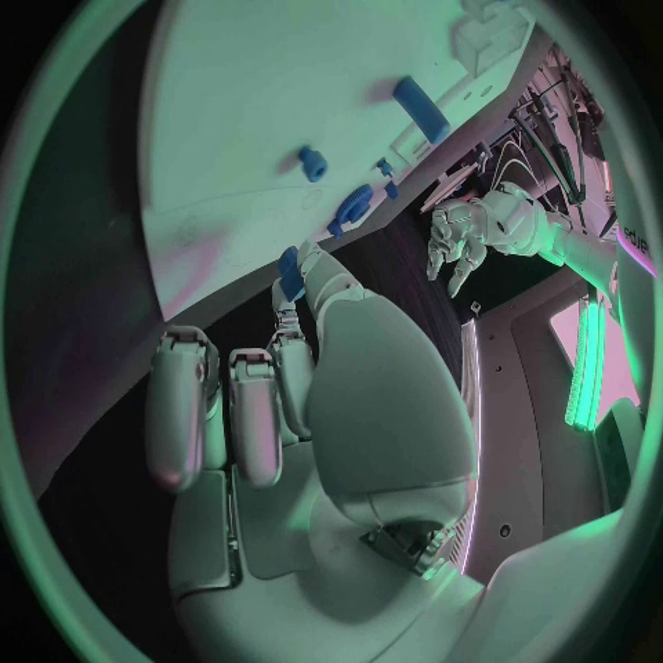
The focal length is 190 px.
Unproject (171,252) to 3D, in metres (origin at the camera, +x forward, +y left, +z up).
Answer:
(0.085, 0.093, 0.038)

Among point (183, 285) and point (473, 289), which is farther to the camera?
point (473, 289)

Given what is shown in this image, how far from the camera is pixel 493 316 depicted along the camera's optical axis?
2386 millimetres

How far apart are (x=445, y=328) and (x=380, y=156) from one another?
86.85 inches

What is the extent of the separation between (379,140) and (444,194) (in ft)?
5.189

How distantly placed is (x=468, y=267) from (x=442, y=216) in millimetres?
83

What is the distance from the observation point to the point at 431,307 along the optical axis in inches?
68.64

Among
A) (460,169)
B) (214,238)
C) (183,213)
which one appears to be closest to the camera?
(183,213)

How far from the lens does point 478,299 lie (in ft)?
8.649

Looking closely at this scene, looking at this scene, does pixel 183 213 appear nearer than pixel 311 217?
Yes

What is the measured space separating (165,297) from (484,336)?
330.9 cm

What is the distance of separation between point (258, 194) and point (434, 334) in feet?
5.863

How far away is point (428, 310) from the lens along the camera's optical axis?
1643 mm

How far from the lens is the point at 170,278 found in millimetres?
101

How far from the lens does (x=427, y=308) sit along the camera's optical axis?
162.3cm

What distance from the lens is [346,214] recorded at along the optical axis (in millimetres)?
232

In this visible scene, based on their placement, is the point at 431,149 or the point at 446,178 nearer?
the point at 431,149

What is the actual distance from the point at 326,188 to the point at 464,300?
3.591 m

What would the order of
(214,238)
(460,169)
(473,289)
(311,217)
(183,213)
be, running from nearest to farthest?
(183,213)
(214,238)
(311,217)
(460,169)
(473,289)

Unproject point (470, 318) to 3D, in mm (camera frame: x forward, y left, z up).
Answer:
(2818, -2613, 183)

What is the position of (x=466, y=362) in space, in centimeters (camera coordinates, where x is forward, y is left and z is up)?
(212.0, -189.7, -34.7)

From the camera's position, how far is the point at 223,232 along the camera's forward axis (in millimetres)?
110

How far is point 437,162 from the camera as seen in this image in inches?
12.95
